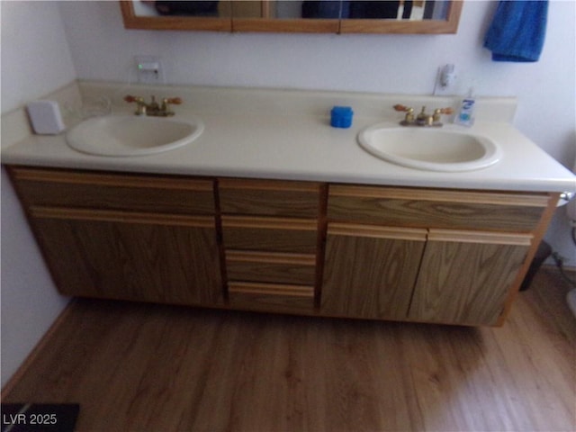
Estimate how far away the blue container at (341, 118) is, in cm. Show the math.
Edges: (330, 117), (353, 117)
True size ≈ 9.4 cm
Size in pixels = 353 - 330 = 23 px
Focal length ≈ 360 px
Distance = focal length × true size / size in pixels = 360 × 9.4 / 23 = 147.1 cm
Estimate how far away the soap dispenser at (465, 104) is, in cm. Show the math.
Edges: (471, 86), (462, 126)
True size ≈ 16.6 cm
Size in pixels = √((471 - 462)² + (126 - 86)²) = 41 px
Distance = focal length × true size / size in pixels = 360 × 16.6 / 41 = 145.8 cm
